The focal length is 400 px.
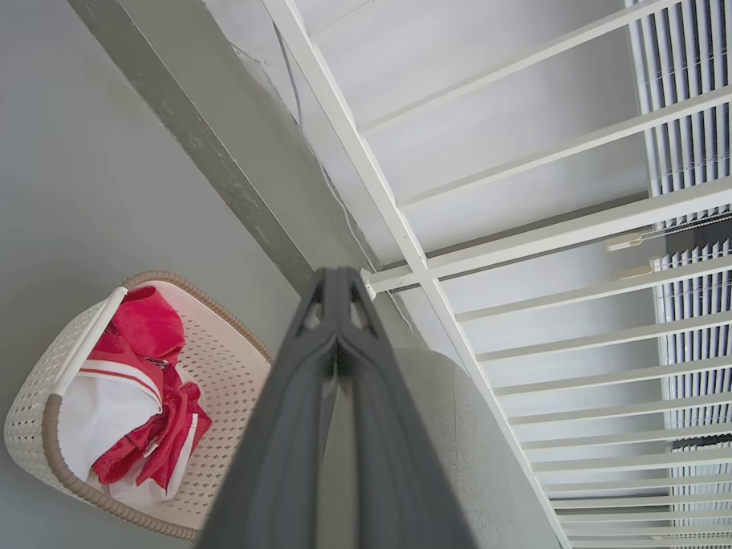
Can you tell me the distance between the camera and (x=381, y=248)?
1.211 m

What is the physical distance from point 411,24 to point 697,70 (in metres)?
0.524

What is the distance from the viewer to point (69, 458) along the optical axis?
339mm

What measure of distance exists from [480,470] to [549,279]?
2.443 ft

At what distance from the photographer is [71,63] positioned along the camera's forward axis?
0.497 m

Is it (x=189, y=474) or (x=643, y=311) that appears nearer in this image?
(x=189, y=474)

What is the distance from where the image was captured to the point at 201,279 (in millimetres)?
632

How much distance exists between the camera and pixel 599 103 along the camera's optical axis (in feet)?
3.033

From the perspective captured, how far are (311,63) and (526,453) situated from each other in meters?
1.441

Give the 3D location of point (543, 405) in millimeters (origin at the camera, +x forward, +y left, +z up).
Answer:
(1354, -573, -426)

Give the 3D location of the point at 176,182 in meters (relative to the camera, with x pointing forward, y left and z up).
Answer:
(0.631, 0.323, 0.157)

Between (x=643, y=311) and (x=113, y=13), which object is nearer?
(x=113, y=13)

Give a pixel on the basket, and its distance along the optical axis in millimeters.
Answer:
[29, 418], 303 millimeters

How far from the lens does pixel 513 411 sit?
138.5 cm

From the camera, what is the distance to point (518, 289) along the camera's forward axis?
1.245 metres

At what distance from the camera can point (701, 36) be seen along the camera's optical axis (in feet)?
2.088

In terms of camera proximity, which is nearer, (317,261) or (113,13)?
(113,13)

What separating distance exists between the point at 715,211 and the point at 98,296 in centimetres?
117.2
